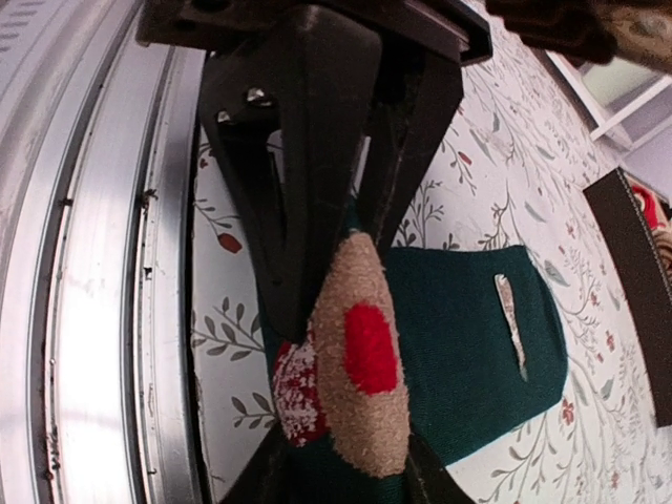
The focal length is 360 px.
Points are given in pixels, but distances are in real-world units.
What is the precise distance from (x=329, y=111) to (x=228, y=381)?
0.080 m

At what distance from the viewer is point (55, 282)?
0.085 meters

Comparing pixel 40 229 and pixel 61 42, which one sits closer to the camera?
pixel 40 229

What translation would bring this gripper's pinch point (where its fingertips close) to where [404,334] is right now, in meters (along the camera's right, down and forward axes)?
(0.023, -0.021, 0.034)

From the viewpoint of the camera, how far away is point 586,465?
149mm

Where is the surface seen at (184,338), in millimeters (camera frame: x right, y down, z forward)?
(-46, 27, 98)

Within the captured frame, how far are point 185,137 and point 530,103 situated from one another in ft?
1.192

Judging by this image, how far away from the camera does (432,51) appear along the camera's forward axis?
7.7 cm

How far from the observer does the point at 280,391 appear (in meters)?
0.082

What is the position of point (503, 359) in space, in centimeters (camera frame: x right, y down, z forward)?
(7.5, 5.0, 14.6)

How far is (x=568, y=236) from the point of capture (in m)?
0.236

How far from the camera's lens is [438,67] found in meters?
0.080

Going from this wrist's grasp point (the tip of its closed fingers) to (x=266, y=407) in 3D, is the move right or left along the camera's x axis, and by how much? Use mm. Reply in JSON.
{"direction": "left", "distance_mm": 23}

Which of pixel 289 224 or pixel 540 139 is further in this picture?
pixel 540 139

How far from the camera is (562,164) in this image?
0.977ft

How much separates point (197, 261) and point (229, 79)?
0.058m

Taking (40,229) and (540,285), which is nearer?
(40,229)

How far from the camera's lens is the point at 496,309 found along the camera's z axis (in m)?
0.156

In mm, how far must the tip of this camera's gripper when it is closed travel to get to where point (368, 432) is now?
33

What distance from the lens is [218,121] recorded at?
0.310 ft

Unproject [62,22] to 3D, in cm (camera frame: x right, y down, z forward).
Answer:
(-13.9, -11.5, 11.8)

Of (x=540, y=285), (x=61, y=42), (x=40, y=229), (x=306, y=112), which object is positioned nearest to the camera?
(x=306, y=112)

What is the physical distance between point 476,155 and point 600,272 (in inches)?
6.11

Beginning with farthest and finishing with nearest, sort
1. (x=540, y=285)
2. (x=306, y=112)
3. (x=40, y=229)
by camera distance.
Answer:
(x=540, y=285), (x=40, y=229), (x=306, y=112)

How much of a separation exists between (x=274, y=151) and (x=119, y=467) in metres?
0.106

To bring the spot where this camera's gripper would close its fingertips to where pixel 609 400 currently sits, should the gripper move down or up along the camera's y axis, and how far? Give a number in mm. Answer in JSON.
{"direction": "down", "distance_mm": 52}
